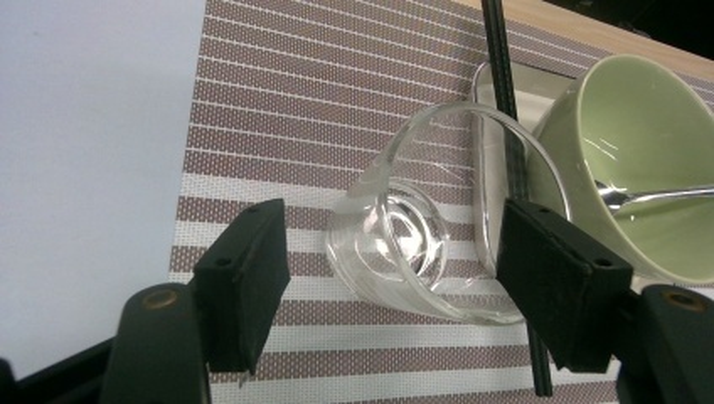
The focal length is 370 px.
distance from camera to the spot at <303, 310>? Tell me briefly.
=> Around 6.7 in.
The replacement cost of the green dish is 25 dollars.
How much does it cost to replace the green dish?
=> 25 dollars
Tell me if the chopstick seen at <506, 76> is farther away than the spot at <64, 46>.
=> Yes.
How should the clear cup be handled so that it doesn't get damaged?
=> Grip it gently and set it down softly, since it could crack or break.
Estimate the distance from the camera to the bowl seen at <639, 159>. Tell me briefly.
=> 9.2 in from the camera.
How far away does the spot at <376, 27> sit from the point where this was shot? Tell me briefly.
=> Estimated at 9.1 in.
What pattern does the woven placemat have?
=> It has brownish and white stripes.
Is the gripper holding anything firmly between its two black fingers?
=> No, its fingers are open on either side of a clear cup, and it doesn't appear to be gripping anything.
